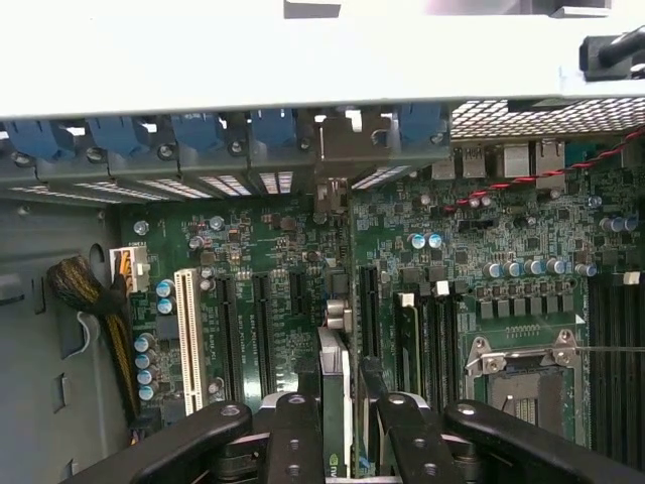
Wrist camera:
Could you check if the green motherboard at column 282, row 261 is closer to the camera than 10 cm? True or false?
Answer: false
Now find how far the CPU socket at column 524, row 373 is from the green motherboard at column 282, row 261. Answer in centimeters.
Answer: approximately 16 cm
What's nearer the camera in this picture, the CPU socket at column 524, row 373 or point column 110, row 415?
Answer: point column 110, row 415
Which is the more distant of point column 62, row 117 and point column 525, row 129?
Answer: point column 525, row 129
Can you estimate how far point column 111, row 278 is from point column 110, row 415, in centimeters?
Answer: approximately 7 cm
